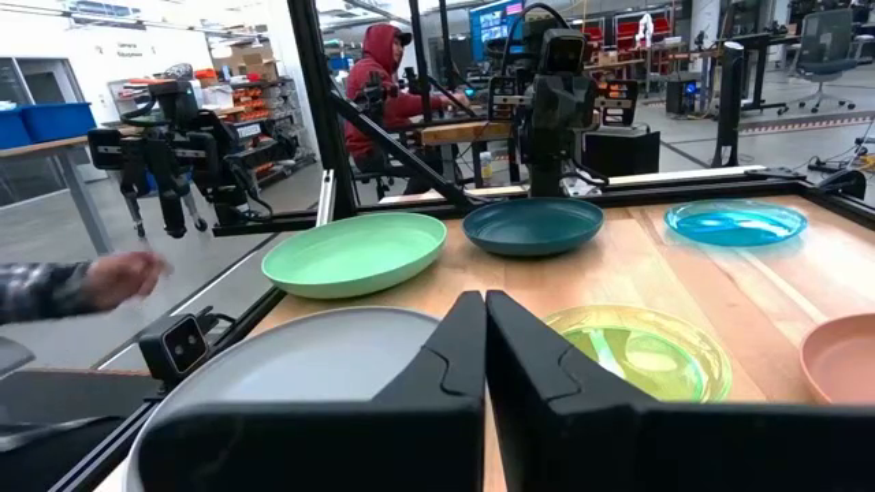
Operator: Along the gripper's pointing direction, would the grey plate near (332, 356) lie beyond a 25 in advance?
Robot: no
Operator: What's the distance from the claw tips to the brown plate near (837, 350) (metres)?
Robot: 0.385 m
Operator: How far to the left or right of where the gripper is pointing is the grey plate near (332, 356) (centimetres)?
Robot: 10.8 cm to the left
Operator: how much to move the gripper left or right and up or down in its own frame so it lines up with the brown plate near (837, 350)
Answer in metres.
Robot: 0.300 m to the right, 0.139 m down
